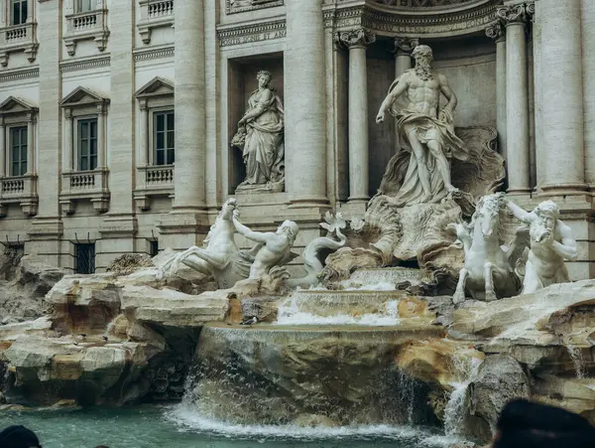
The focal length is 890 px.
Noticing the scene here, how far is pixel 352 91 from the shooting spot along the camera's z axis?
68.4 feet

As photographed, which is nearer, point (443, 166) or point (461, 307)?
point (461, 307)

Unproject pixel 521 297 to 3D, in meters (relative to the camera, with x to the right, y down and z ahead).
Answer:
(3.26, 1.07, 12.94)

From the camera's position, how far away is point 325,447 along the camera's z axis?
39.8 feet

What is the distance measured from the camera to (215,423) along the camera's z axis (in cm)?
1404

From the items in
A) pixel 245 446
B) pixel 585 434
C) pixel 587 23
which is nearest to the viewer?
pixel 585 434

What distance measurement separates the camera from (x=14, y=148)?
27359 mm

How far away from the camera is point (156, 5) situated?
2453cm

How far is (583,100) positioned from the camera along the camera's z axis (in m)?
18.0

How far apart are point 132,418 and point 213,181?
888 cm

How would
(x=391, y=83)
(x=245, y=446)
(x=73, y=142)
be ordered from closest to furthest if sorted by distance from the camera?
(x=245, y=446) → (x=391, y=83) → (x=73, y=142)

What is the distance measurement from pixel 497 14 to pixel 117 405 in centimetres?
1148

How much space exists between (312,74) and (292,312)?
23.7 feet

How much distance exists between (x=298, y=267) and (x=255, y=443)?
26.5 ft

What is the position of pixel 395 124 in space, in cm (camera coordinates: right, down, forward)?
(241, -245, 2189)

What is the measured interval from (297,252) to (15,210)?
35.9 ft

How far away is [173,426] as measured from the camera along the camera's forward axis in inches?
552

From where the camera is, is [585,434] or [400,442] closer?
[585,434]

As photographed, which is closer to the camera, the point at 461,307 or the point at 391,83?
the point at 461,307

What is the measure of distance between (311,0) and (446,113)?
13.6 feet

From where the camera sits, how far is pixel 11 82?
27.3 meters

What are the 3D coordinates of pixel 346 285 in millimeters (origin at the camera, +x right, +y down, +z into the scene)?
(970, 1215, 17516)

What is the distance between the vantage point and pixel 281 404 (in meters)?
13.7
